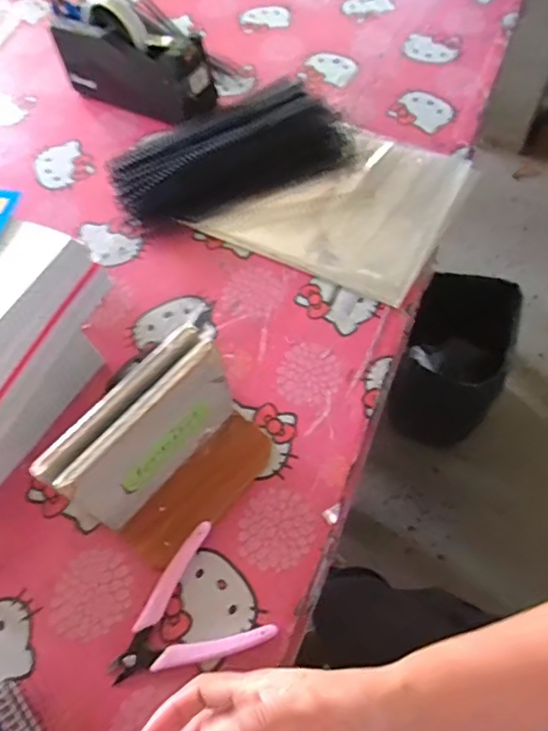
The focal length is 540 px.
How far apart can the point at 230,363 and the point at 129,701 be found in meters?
0.293

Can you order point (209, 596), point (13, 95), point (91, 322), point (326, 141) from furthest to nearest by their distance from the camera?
point (13, 95) → point (326, 141) → point (91, 322) → point (209, 596)

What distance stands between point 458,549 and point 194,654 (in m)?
0.986

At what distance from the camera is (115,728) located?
0.380 meters

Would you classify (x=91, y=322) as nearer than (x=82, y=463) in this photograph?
No

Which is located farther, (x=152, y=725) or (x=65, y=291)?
(x=65, y=291)

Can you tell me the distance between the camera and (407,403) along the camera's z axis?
1.277 metres

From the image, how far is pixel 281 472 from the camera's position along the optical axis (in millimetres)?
475

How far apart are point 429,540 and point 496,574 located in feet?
0.521

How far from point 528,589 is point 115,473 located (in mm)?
1129

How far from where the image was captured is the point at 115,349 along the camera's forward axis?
541 mm

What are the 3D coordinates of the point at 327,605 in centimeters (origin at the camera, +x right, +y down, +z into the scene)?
(6.5, 29.5, 65.7)

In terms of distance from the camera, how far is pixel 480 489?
132.1 centimetres

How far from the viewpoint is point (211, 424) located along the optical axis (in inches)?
18.72

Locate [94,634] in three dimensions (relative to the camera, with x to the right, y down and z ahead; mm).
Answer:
(-139, 208, 413)

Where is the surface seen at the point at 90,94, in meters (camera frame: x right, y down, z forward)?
(-0.250, -0.369, 0.743)

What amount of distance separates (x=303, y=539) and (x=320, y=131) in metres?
0.484

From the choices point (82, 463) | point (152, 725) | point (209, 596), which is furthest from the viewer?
point (209, 596)

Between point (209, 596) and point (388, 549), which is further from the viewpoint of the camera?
point (388, 549)

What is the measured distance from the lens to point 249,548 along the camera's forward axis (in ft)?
1.447

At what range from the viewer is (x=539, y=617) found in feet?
1.101

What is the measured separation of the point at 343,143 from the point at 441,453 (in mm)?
921

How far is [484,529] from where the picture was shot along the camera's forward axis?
1.264 meters
